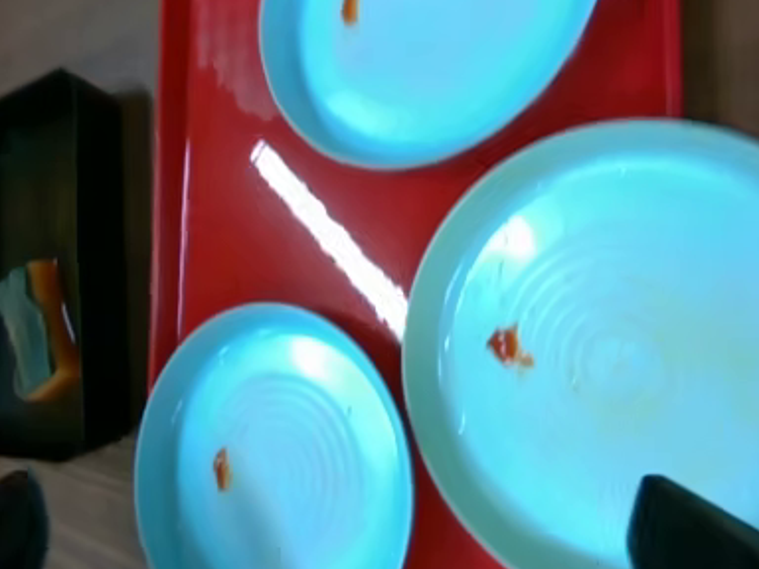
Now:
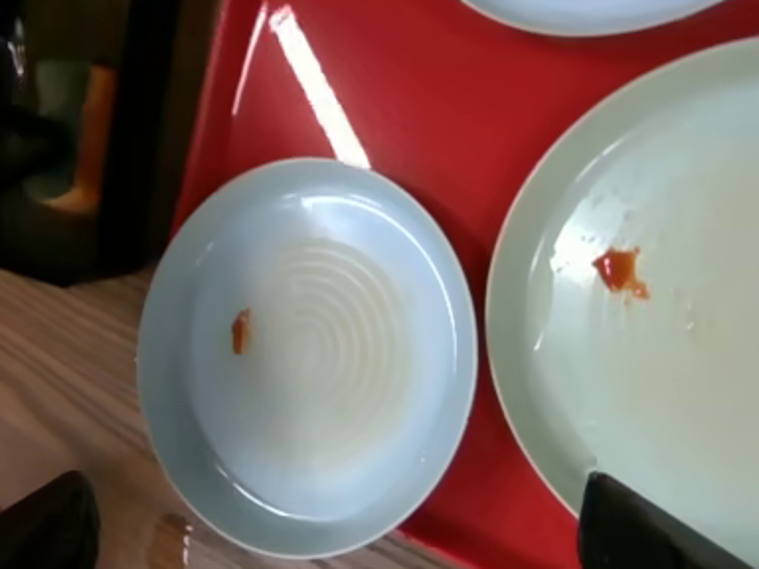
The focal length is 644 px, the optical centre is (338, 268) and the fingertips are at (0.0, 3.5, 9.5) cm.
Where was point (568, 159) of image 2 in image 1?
[441, 263]
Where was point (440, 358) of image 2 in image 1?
[382, 456]
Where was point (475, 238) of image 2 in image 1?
[385, 344]
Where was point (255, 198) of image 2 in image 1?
[209, 350]
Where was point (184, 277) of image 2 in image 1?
[165, 432]
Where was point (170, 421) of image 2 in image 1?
[177, 566]
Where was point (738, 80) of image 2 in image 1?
[539, 176]
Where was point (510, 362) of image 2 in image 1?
[440, 447]
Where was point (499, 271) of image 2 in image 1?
[410, 368]
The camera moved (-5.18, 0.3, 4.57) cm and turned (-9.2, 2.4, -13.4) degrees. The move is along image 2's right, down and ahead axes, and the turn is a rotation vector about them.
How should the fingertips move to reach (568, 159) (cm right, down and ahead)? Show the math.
In image 1: (441, 263)
Lens distortion: small
With the camera's turn undone = (441, 263) rotated by (9.2, -2.4, 13.4) degrees = (425, 181)
Parallax in x = 425 - 568 = -143 px
Pixels from centre = 425 - 338 = 87 px
Depth = (focal length × move right - pixels from centre × move ahead) / parallax = (644 × (-5.18) - 87 × 4.57) / (-143) = (-3335.92 - 397.59) / (-143) = -3733.51 / (-143) = 26.1 cm
Right of the camera = (x - centre x) × depth / focal length = (568 - 338) × 26.1 / 644 = 9.3 cm
Down from the camera = (y - centre y) × depth / focal length = (159 - 268) × 26.1 / 644 = -4.4 cm
From the fingertips = (right, down, depth) - fingertips = (9.3, -4.4, 26.1) - (0.0, 3.5, 9.5) = (9.3, -7.9, 16.6) cm
Between the fingers? no
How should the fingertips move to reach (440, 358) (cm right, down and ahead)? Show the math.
In image 1: (382, 456)
Lens distortion: small
With the camera's turn undone = (382, 456) rotated by (9.2, -2.4, 13.4) degrees = (323, 350)
Parallax in x = 323 - 440 = -117 px
Pixels from centre = 323 - 338 = -15 px
Depth = (focal length × move right - pixels from centre × move ahead) / parallax = (644 × (-5.18) - (-15) × 4.57) / (-117) = (-3335.92 - (-68.55)) / (-117) = -3267.37 / (-117) = 27.9 cm
Right of the camera = (x - centre x) × depth / focal length = (440 - 338) × 27.9 / 644 = 4.4 cm
Down from the camera = (y - centre y) × depth / focal length = (358 - 268) × 27.9 / 644 = 3.9 cm
From the fingertips = (right, down, depth) - fingertips = (4.4, 3.9, 27.9) - (0.0, 3.5, 9.5) = (4.4, 0.4, 18.4) cm
Between the fingers? no
